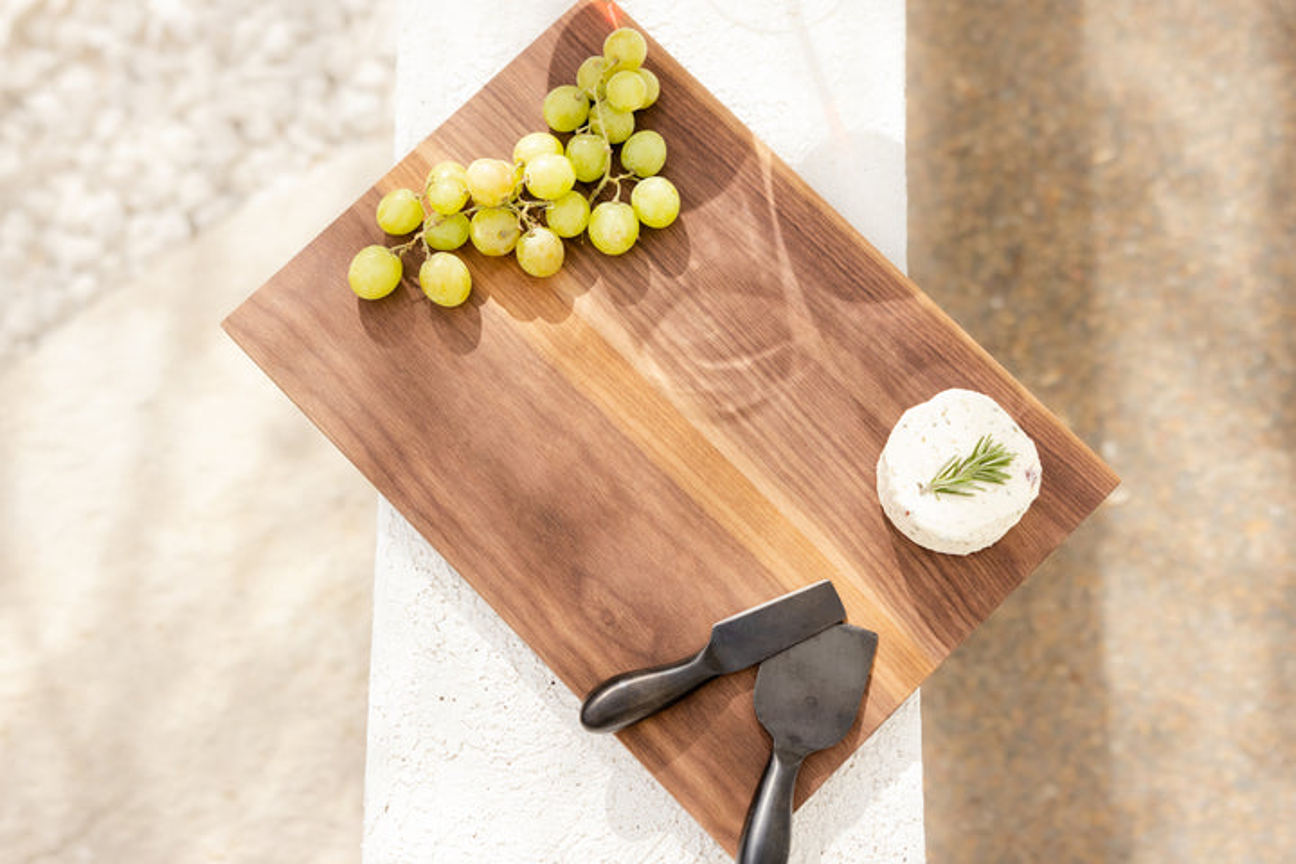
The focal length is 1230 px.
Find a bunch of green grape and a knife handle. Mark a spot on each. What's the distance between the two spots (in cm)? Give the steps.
Bunch of green grape: at (535, 186), depth ≈ 54.5 cm
Knife handle: at (643, 692), depth ≈ 54.2 cm
Gap across the image ≈ 22.9 cm
Depth gap = 54.5 - 54.2 = 0.3 cm
Distance = sqrt(gap across the image^2 + depth gap^2) = sqrt(22.9^2 + 0.3^2) = 22.9 cm
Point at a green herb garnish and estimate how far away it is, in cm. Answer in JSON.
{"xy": [972, 470], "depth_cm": 54.2}
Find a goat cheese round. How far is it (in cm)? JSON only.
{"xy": [944, 445], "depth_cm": 54.9}
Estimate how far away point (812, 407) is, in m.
0.568
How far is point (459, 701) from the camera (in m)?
0.598
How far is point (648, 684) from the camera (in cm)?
54.2
